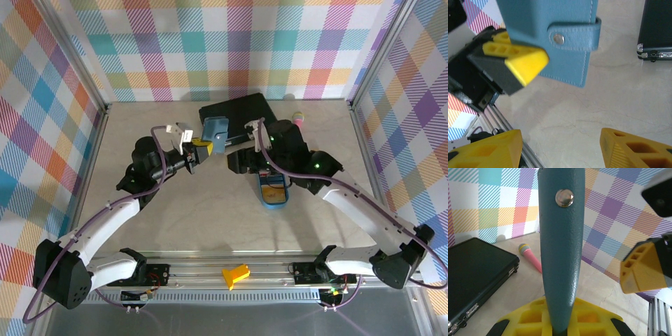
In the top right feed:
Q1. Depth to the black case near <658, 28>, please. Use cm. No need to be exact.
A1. around 34 cm

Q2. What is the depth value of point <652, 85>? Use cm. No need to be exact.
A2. around 35 cm

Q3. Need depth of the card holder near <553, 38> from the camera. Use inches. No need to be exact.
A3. around 5 in

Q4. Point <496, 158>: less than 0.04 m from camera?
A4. nope

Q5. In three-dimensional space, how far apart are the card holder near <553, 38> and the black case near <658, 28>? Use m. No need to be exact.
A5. around 0.35 m

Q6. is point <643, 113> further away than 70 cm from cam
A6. nope

